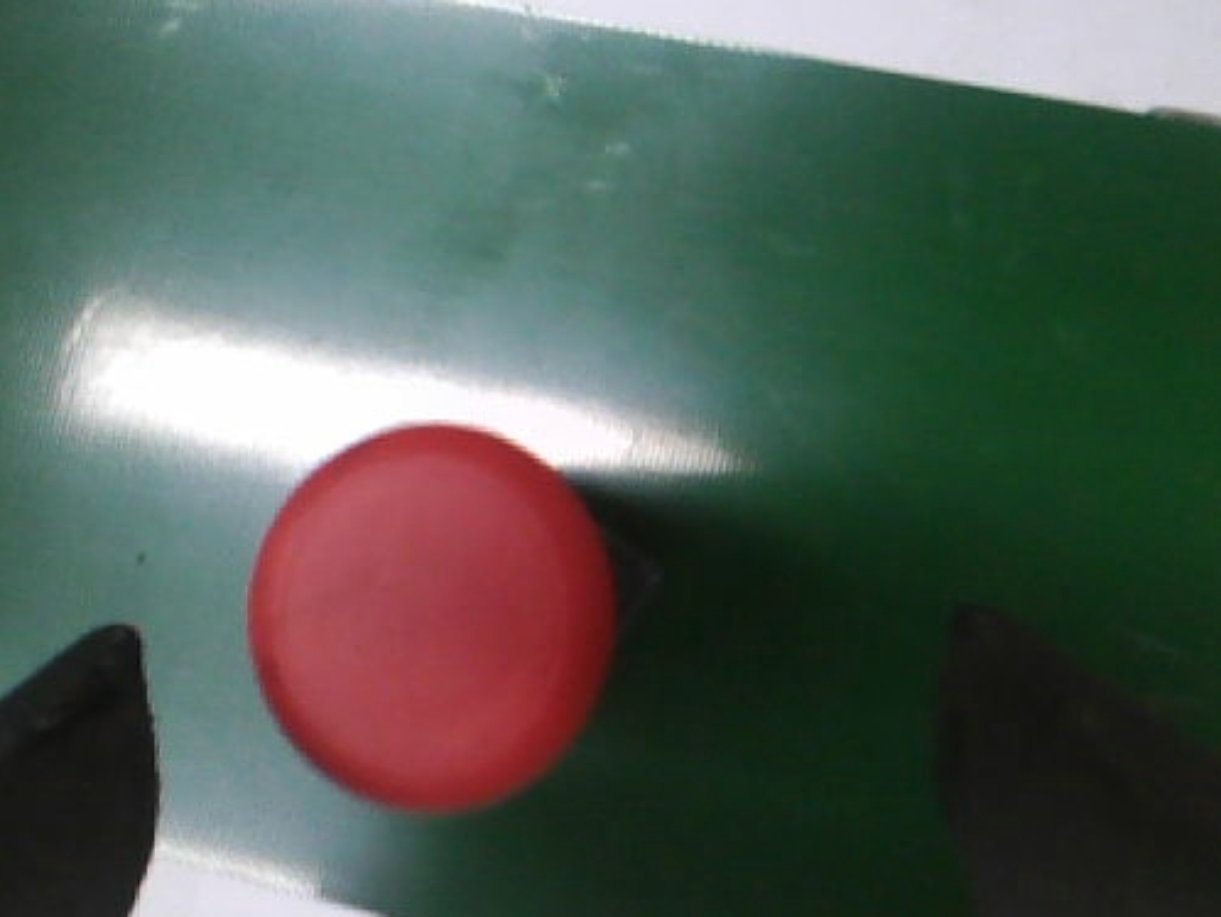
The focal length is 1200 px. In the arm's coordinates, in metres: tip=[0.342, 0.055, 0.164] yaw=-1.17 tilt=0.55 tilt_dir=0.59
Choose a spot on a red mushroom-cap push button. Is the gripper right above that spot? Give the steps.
Red mushroom-cap push button: at (432, 616)
Spot straight below the gripper: (570, 712)
Offset right in the image ≈ -0.014 m
Offset up in the image ≈ 0.009 m
Image right, in the arm's axes = (cos(yaw), sin(yaw)) = (cos(-1.17), sin(-1.17)) = (0.390, -0.921)
Image up, in the arm's axes = (-sin(yaw), cos(yaw)) = (0.921, 0.390)
Move = offset right × image right + offset up × image up = -0.014 × (0.390, -0.921) + 0.009 × (0.921, 0.390) = (0.003, 0.016) m
New position = tip + move = (0.342, 0.055) + (0.003, 0.016) = (0.345, 0.071) m
Distance to move = √(0.003² + 0.016²) = 0.016 m
Lined up (within 0.02 m)? 0.016 < 0.02, so yes
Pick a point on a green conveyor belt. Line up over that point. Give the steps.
Green conveyor belt: at (744, 263)
Spot straight below the gripper: (570, 712)
Offset right in the image ≈ 0.023 m
Offset up in the image ≈ 0.064 m
Image right, in the arm's axes = (cos(yaw), sin(yaw)) = (cos(-1.17), sin(-1.17)) = (0.390, -0.921)
Image up, in the arm's axes = (-sin(yaw), cos(yaw)) = (0.921, 0.390)
Move = offset right × image right + offset up × image up = 0.023 × (0.390, -0.921) + 0.064 × (0.921, 0.390) = (0.068, 0.004) m
New position = tip + move = (0.342, 0.055) + (0.068, 0.004) = (0.410, 0.059) m
Distance to move = √(0.068² + 0.004²) = 0.068 m
Lined up before the move (within 0.02 m)? 0.068 ≥ 0.02, so no
